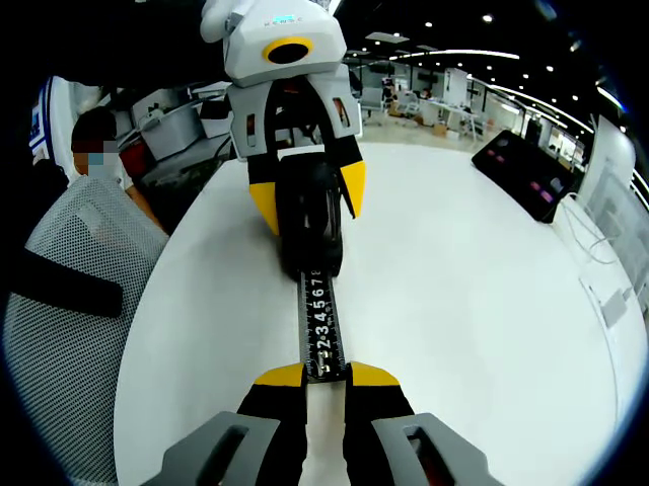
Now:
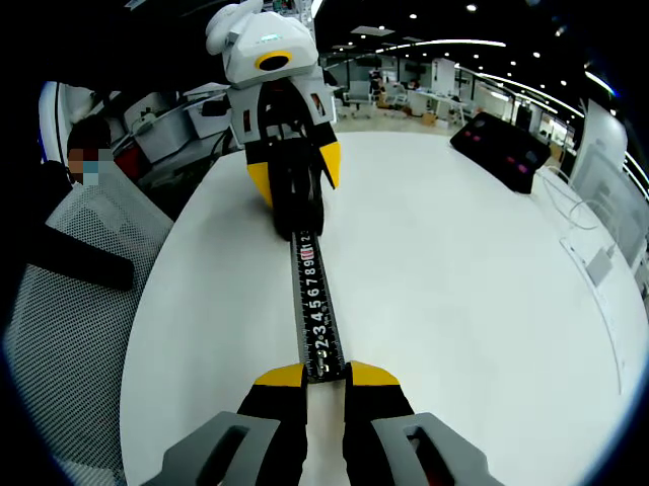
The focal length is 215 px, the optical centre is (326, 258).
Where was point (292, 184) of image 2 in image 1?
[305, 218]
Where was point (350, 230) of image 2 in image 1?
[370, 270]
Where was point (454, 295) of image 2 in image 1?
[480, 354]
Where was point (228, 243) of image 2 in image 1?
[227, 274]
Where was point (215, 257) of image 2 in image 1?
[212, 291]
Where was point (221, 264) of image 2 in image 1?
[218, 301]
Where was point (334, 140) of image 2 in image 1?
[358, 158]
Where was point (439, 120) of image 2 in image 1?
[450, 131]
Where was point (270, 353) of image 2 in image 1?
hidden
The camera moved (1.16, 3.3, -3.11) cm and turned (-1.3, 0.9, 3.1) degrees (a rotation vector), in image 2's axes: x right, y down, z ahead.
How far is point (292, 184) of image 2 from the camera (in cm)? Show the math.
Match in image 1: (305, 218)
Lens distortion: small
With the camera's turn undone = (305, 218) rotated by (1.3, -0.9, -3.1) degrees = (299, 214)
Parallax in y = 214 - 184 = 30 px
Pixels from centre = 214 - 258 = -44 px
Depth = (focal length × move down - pixels from centre × move ahead) / parallax = (215 × 3.3 - (-44) × (-3.11)) / 30 = (709.5 - 136.84) / 30 = 572.66 / 30 = 19.1 cm
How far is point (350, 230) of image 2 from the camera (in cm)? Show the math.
Match in image 1: (370, 270)
Lens distortion: small
With the camera's turn undone = (370, 270) rotated by (1.3, -0.9, -3.1) degrees = (367, 263)
Parallax in y = 263 - 230 = 33 px
Pixels from centre = 263 - 258 = 5 px
Depth = (focal length × move down - pixels from centre × move ahead) / parallax = (215 × 3.3 - 5 × (-3.11)) / 33 = (709.5 - (-15.55)) / 33 = 725.05 / 33 = 22.0 cm
